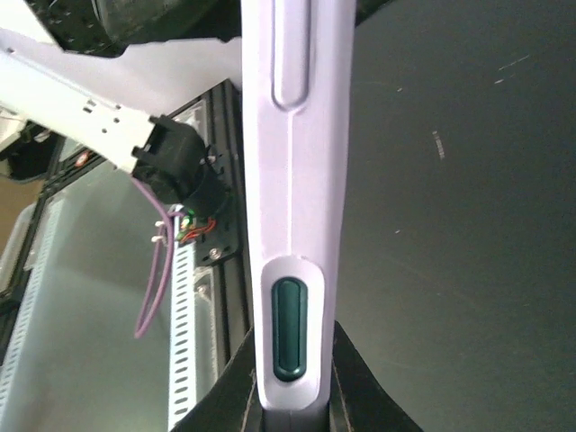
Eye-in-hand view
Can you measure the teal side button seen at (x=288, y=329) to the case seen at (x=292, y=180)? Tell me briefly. It comes to 2.5 cm.
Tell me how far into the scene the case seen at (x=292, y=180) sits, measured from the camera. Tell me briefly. 4.9 cm.
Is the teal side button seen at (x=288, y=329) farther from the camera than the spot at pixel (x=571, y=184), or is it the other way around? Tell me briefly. Farther: the spot at pixel (x=571, y=184)
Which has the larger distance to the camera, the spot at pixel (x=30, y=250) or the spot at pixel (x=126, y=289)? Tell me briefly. The spot at pixel (x=30, y=250) is further.
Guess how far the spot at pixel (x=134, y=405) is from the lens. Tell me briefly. 42.6 cm, roughly.
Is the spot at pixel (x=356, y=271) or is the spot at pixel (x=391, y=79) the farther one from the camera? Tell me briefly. It would be the spot at pixel (x=391, y=79).
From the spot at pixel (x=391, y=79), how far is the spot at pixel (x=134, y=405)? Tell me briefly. Just about 54.0 cm.
